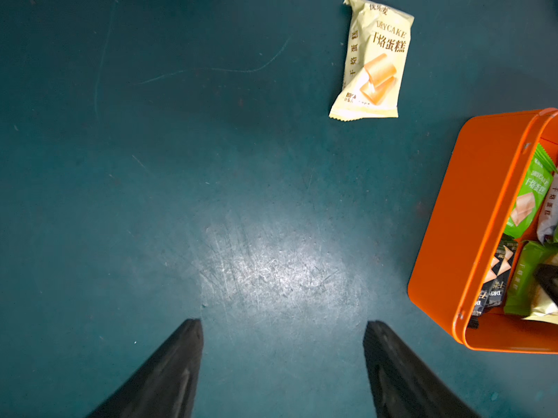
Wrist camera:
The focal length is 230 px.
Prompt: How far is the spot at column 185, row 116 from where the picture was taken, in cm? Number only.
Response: 16.3

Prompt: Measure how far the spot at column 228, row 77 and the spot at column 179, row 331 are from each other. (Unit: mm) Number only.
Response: 148

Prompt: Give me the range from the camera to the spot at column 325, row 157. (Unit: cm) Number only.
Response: 18.8

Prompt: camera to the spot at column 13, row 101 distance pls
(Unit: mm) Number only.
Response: 144

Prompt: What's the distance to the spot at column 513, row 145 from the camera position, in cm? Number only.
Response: 16.2

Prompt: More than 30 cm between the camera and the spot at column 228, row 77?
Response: No

